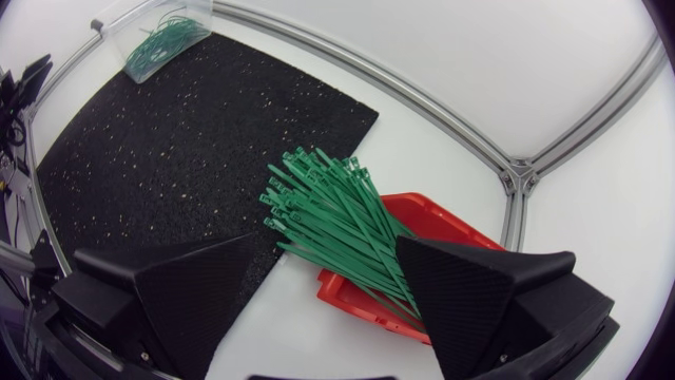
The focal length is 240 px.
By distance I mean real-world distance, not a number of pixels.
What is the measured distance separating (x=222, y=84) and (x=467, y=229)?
1.540 ft

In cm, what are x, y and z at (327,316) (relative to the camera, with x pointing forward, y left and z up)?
(28.7, 0.0, -18.7)

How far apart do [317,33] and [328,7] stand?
0.233ft

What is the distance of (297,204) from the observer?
23.8cm

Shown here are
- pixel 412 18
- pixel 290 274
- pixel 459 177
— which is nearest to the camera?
pixel 290 274

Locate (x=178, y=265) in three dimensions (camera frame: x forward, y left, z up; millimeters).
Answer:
(52, 39, -23)

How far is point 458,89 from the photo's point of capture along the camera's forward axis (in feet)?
1.39

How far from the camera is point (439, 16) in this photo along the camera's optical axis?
13.05 inches

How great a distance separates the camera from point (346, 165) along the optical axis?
28.2 centimetres

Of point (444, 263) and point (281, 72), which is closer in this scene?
point (444, 263)

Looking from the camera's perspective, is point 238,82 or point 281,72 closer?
point 238,82

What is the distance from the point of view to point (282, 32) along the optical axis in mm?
499

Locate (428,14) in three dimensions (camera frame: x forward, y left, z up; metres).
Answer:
(0.340, -0.188, 0.304)

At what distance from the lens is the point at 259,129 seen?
379 mm

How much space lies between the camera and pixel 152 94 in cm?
37.3

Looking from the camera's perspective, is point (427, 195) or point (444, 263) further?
point (427, 195)

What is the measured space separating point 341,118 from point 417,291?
36.5 cm

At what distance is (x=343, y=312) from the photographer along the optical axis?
29.2 cm

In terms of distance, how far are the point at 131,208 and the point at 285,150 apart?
0.893 feet

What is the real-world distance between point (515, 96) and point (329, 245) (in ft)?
1.47

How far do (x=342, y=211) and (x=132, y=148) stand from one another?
1.239ft

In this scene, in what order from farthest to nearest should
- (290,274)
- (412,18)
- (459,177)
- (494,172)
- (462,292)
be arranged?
(494,172) → (459,177) → (412,18) → (290,274) → (462,292)

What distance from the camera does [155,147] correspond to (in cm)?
33.0
